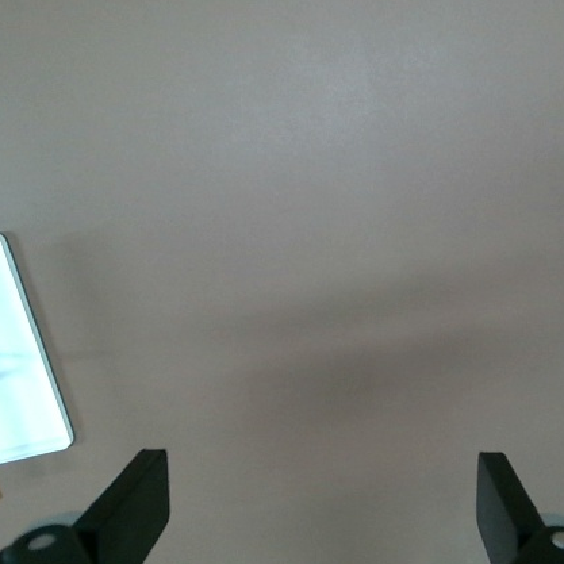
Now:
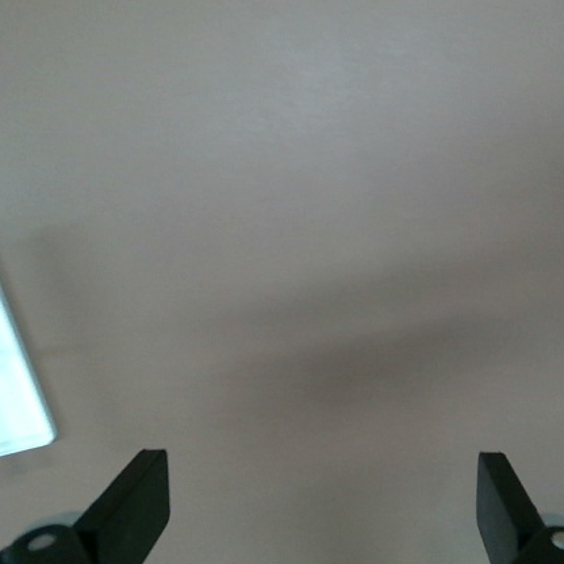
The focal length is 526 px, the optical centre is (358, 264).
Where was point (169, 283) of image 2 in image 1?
[191, 290]
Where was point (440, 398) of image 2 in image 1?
[457, 410]
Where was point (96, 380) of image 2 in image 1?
[116, 386]
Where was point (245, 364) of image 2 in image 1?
[264, 372]
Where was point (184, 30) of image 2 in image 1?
[213, 42]
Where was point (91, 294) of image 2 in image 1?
[113, 300]
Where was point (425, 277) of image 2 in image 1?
[444, 290]
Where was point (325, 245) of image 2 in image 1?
[346, 256]
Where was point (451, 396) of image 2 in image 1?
[467, 409]
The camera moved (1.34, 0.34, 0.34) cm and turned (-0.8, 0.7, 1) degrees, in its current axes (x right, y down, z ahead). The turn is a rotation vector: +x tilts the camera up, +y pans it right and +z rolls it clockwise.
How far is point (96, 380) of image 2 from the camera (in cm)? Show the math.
In image 1: (116, 386)
Lens distortion: small
Without the rotation = (116, 386) rotated by (0.8, -0.7, -1) degrees = (111, 383)
Parallax in x = 111 − 96 = 15 px
Pixels from centre = 111 − 358 = -247 px
Depth = (focal length × move right − pixels from centre × move ahead) ÷ parallax = (526 × 1.34 − (-247) × 0.34) ÷ 15 = (704.84 − (-83.98)) ÷ 15 = 788.82 ÷ 15 = 52.6 cm
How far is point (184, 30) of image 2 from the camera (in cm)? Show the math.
In image 1: (213, 42)
Lens distortion: small
Without the rotation = (213, 42) rotated by (0.8, -0.7, -1) degrees = (201, 35)
Parallax in x = 201 − 184 = 17 px
Pixels from centre = 201 − 358 = -157 px
Depth = (focal length × move right − pixels from centre × move ahead) ÷ parallax = (526 × 1.34 − (-157) × 0.34) ÷ 17 = (704.84 − (-53.38)) ÷ 17 = 758.22 ÷ 17 = 44.6 cm
